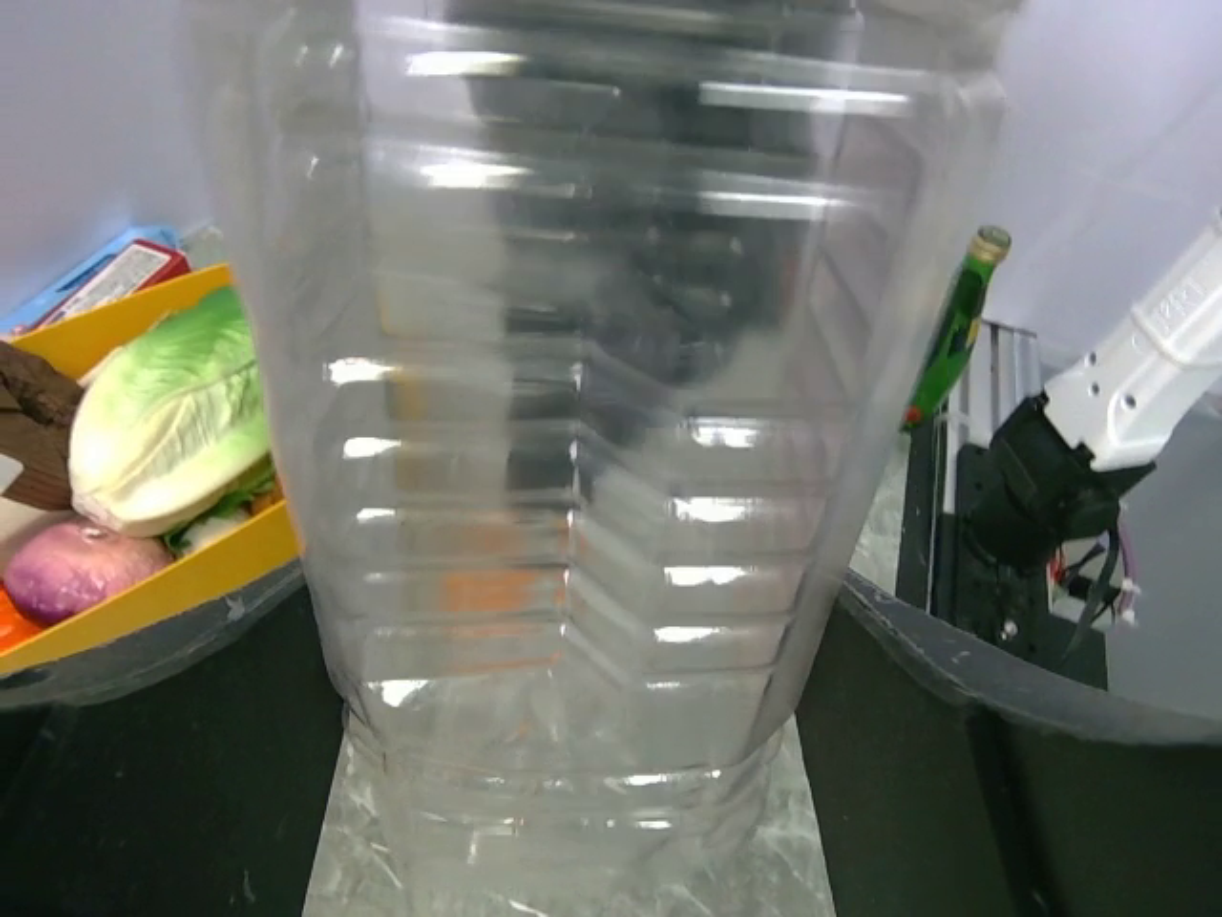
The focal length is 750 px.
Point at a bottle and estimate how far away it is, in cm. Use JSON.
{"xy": [990, 243], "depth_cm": 54.6}
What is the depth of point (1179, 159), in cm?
60.7
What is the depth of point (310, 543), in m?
0.098
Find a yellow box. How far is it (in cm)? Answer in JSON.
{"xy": [79, 342], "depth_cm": 48.3}
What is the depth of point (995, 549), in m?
0.573
